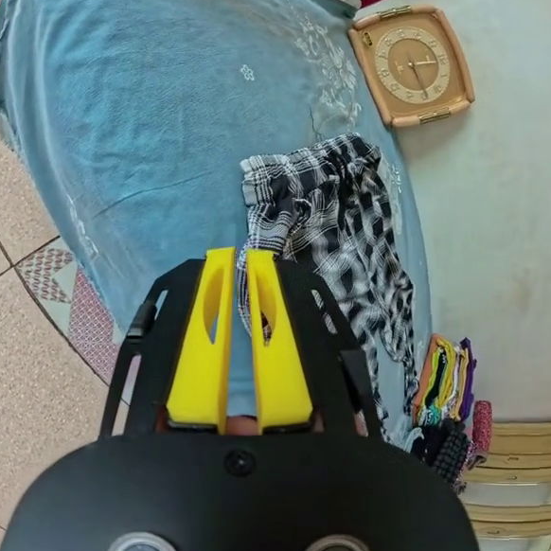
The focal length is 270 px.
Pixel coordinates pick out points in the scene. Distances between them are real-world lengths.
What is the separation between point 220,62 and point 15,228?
718mm

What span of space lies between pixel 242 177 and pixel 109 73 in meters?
0.195

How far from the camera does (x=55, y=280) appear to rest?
600mm

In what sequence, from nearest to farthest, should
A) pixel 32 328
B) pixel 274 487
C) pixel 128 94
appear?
pixel 274 487 → pixel 128 94 → pixel 32 328

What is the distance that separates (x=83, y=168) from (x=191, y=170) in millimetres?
113

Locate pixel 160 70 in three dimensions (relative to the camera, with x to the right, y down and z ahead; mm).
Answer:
(-121, -228, 222)

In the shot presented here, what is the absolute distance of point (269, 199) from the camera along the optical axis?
1.022ft

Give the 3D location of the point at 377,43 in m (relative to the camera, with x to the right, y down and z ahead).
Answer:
(0.364, -0.743, 0.634)

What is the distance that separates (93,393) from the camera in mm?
678

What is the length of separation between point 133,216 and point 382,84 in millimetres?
921

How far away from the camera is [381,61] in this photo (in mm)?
672

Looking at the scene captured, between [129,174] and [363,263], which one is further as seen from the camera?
[363,263]

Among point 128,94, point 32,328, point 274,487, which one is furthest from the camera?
point 32,328

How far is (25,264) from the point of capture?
0.532m

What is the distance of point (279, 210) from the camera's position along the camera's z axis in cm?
32.4

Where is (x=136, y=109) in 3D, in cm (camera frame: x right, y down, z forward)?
(-13.5, -16.6, 20.9)

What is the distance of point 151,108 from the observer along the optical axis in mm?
220

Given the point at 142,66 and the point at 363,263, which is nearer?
the point at 142,66

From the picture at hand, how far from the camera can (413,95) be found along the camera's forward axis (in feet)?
2.357

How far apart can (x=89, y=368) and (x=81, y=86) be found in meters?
0.805

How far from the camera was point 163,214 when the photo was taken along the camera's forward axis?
242 millimetres

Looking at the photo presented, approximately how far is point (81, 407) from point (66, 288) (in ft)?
1.294

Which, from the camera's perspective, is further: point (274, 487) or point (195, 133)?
point (195, 133)
